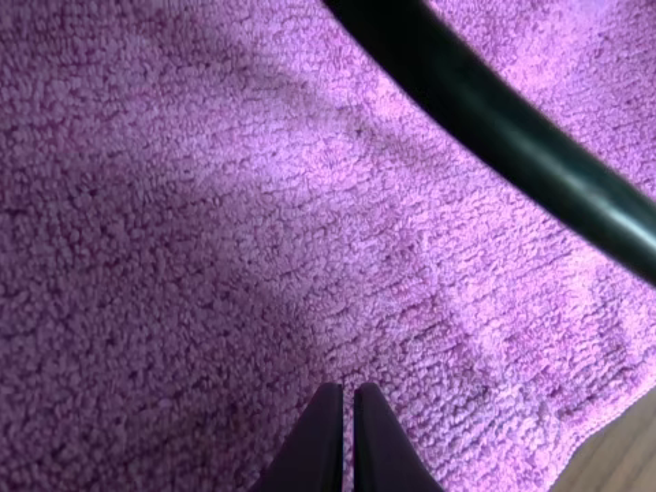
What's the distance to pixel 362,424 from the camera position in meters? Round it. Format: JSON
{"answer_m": 0.07}
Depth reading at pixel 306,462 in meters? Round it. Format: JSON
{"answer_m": 0.06}
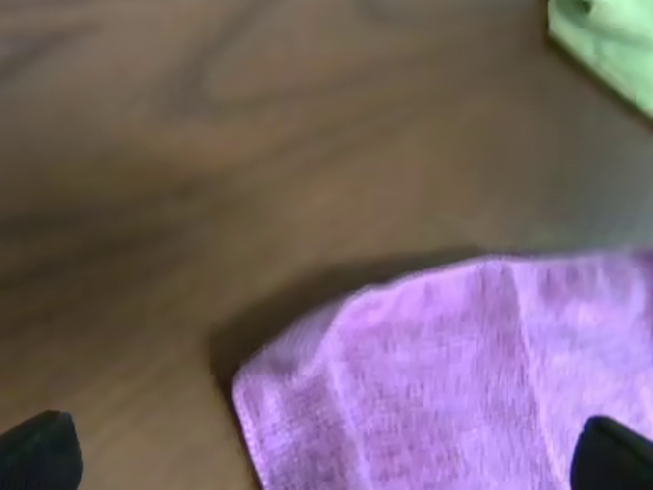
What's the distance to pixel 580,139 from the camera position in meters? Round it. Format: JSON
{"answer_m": 0.37}
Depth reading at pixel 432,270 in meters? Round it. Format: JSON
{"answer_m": 0.24}
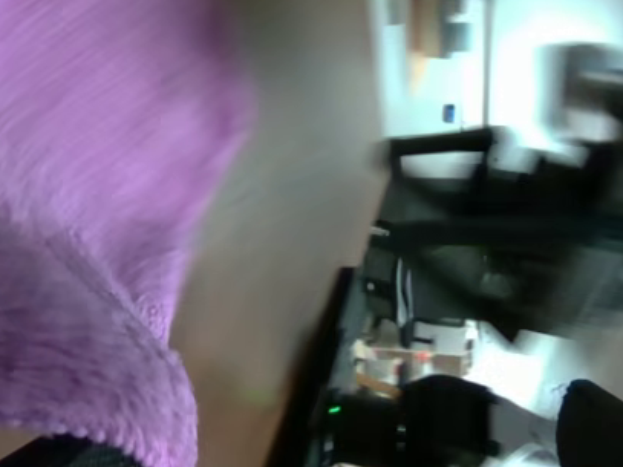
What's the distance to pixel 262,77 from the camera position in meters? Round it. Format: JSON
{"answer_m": 0.38}
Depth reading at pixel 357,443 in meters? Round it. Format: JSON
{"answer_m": 0.44}
